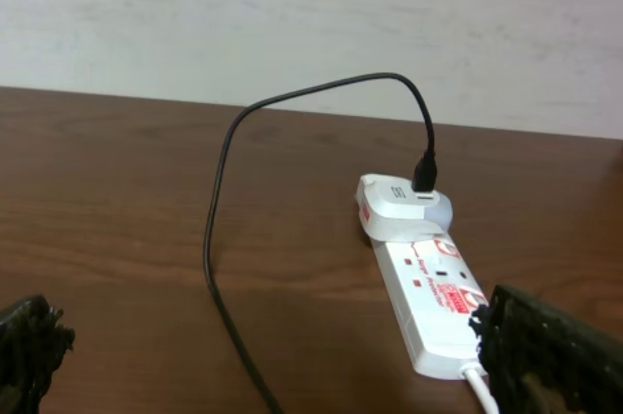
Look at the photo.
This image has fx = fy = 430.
- tcp to the white plug along the approach axis, how far
Answer in m.
- about 0.169 meters
- sideways move needed to align with the white plug (m)?
- 0.123 meters right
